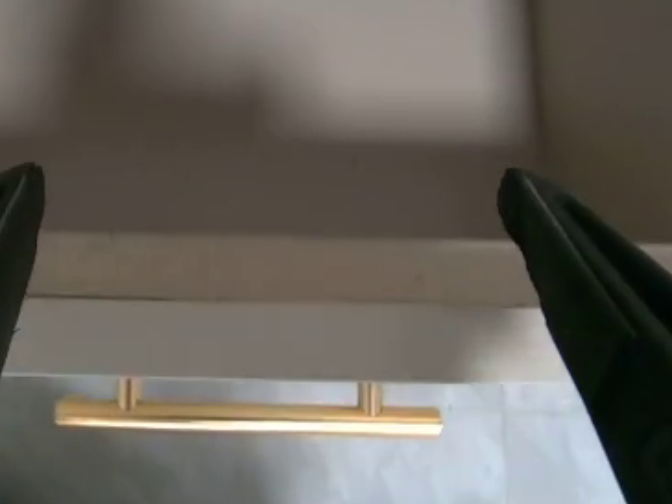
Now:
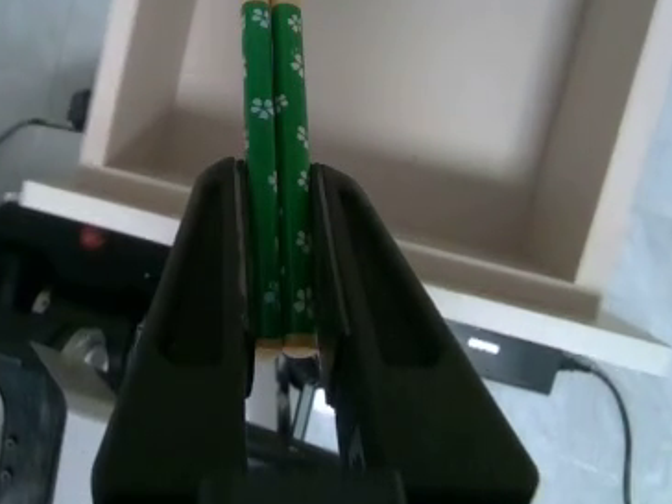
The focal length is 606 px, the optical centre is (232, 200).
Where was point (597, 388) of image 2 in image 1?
out of view
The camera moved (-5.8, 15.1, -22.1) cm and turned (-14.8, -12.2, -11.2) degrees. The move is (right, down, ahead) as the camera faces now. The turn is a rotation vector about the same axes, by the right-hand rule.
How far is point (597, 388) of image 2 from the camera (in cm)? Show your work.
Same point in image 1: out of view, so can't triangulate
Estimated depth ≈ 85.2 cm
